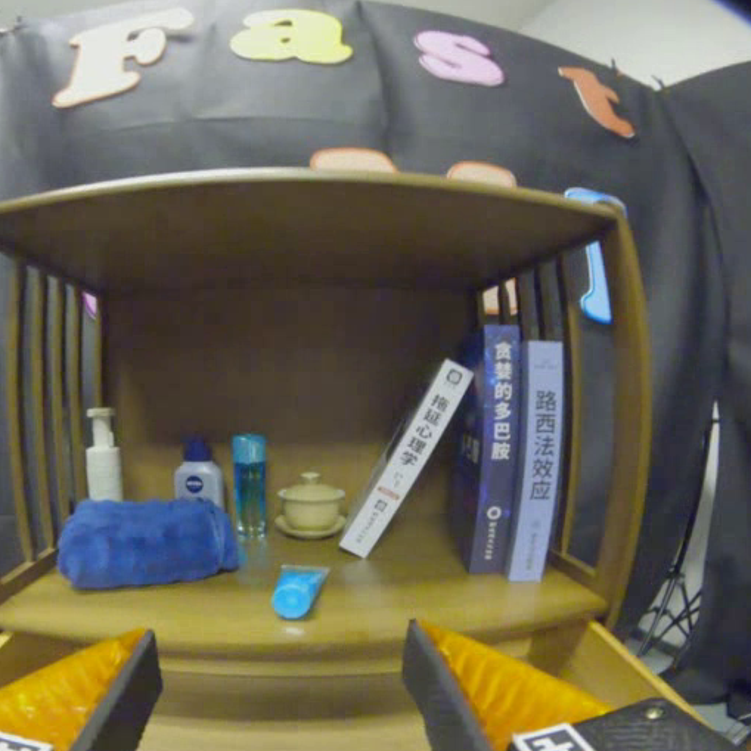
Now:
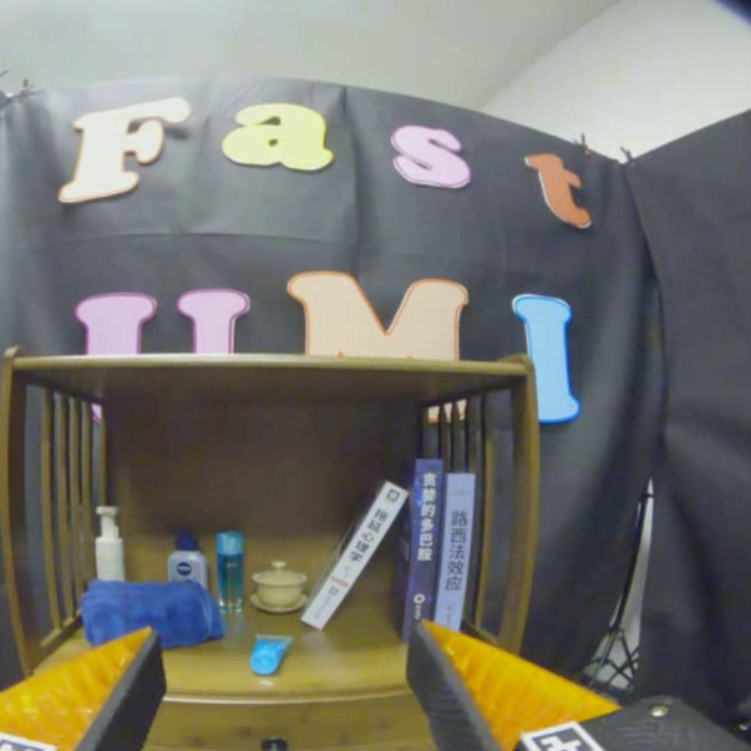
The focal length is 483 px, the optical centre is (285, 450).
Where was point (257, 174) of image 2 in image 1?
[270, 68]
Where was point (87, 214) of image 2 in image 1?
[84, 114]
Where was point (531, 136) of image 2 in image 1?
[562, 54]
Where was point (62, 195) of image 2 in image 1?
[57, 101]
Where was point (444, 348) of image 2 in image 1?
hidden
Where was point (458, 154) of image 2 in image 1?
[487, 57]
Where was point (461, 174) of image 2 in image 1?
[492, 74]
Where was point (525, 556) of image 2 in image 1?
[638, 447]
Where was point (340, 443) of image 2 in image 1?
[380, 336]
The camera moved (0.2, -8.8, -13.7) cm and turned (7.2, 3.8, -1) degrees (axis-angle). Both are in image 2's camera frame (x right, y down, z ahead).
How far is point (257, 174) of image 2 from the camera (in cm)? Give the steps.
Same point in image 1: (270, 68)
Lens distortion: too large to triangulate
Estimated depth ≈ 85.9 cm
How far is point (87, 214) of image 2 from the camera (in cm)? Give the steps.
Same point in image 1: (84, 114)
Lens distortion: too large to triangulate
Estimated depth ≈ 82.0 cm
